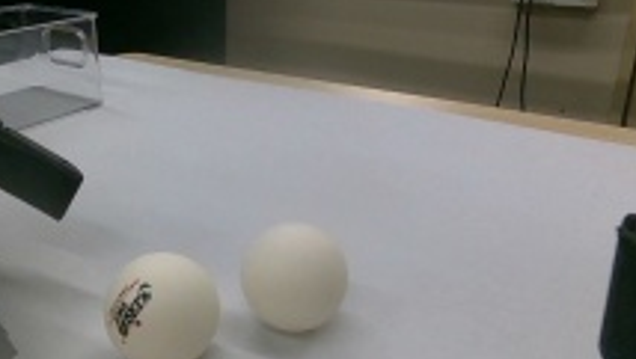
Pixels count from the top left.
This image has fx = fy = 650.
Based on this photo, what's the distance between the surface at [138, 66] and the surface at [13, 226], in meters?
0.325 m

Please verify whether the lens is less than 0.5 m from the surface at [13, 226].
yes

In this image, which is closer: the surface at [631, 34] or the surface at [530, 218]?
the surface at [530, 218]

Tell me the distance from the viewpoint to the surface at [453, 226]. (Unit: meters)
0.324 m

